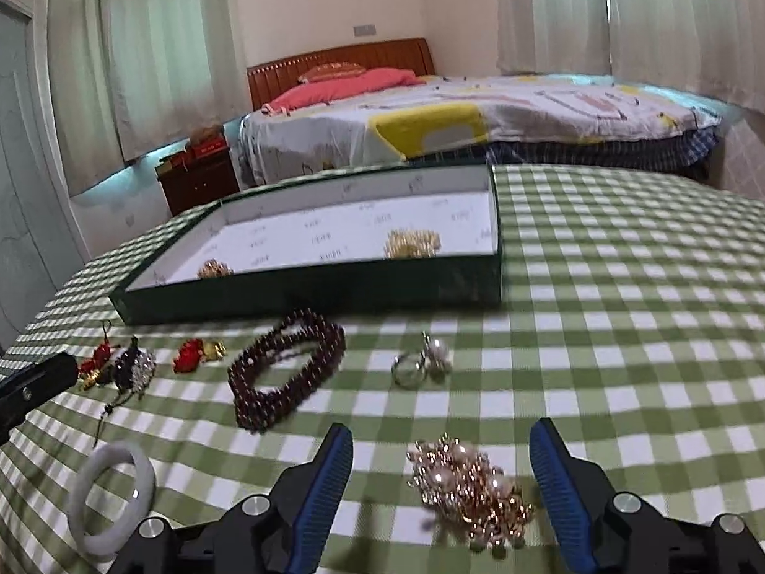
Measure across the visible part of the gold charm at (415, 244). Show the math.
Actual size ≈ 3.9 cm
Edge pixels: (386, 244), (440, 244)
Size in pixels = 440 - 386 = 54 px
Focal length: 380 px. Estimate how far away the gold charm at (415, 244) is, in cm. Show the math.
Depth = focal length * actual size / size in pixels = 380 * 3.9 / 54 = 27.4 cm
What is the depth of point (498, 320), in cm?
21.0
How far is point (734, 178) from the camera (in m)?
1.122
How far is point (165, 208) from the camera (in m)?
1.947
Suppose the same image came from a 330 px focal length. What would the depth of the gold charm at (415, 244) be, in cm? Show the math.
Depth = focal length * actual size / size in pixels = 330 * 3.9 / 54 = 23.8 cm
